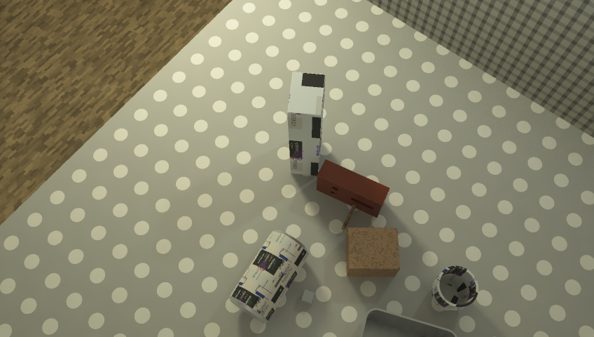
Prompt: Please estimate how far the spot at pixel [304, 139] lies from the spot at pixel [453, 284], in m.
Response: 0.315

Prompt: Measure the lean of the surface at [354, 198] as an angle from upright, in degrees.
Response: 2

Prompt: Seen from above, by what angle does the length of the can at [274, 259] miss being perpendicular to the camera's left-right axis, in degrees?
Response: 33

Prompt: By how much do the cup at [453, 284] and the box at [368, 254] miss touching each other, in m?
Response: 0.052

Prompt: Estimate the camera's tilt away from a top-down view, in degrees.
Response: 23

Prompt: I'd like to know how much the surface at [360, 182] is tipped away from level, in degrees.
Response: 0

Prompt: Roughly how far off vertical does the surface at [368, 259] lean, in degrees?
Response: 90

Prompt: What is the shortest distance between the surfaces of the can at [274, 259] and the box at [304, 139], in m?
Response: 0.111

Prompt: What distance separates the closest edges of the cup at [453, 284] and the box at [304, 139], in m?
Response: 0.244

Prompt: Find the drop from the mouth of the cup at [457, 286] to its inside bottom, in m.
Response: 0.068

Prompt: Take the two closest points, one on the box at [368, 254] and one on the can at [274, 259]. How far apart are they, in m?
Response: 0.058

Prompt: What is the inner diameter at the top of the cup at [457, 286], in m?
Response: 0.051

